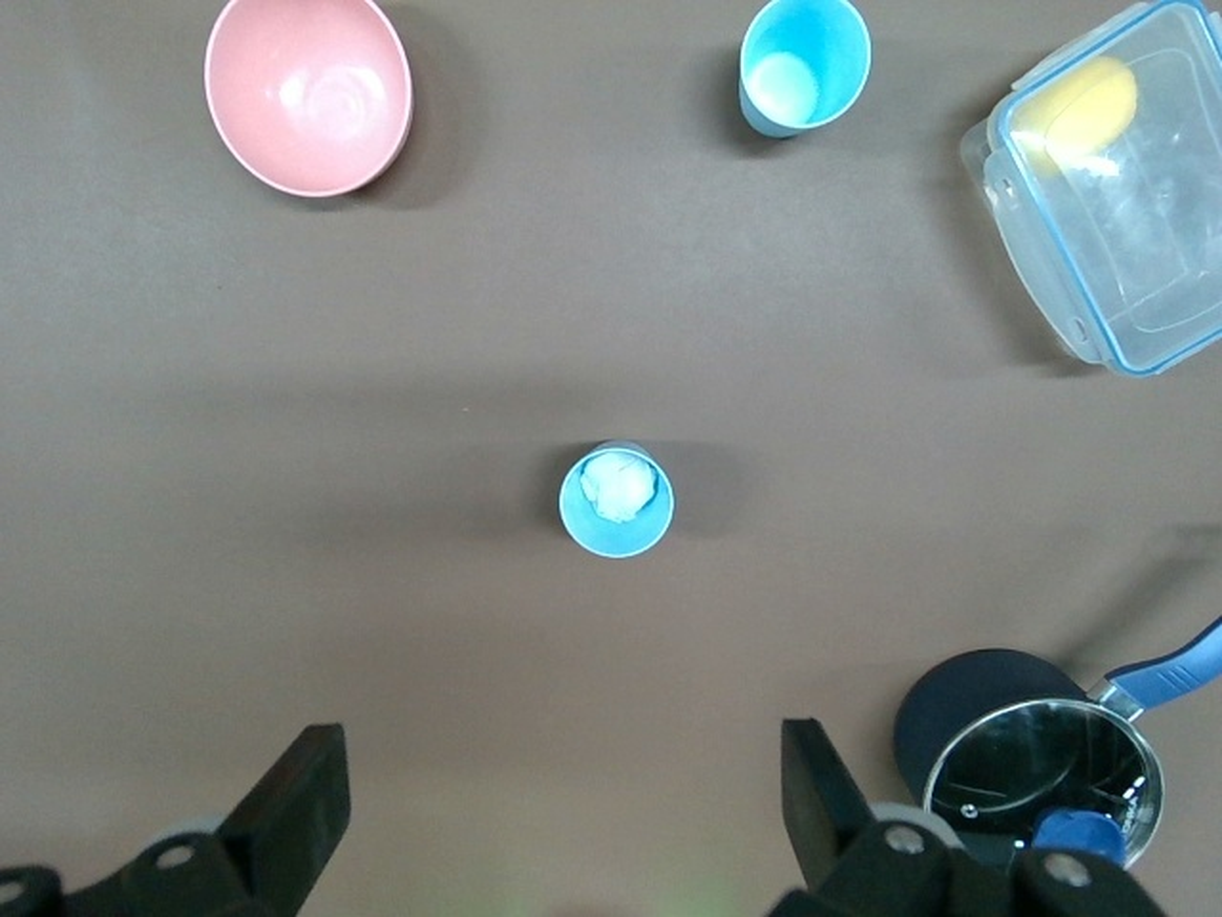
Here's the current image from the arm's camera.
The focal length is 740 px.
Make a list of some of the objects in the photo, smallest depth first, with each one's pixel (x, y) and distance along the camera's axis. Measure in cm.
yellow lemon: [1077, 115]; 45.8 cm
clear plastic container: [1098, 174]; 47.0 cm
small blue cup: [804, 63]; 50.3 cm
pink bowl: [314, 98]; 51.8 cm
small blue cup: [594, 533]; 56.0 cm
white crumpled ball: [617, 486]; 57.1 cm

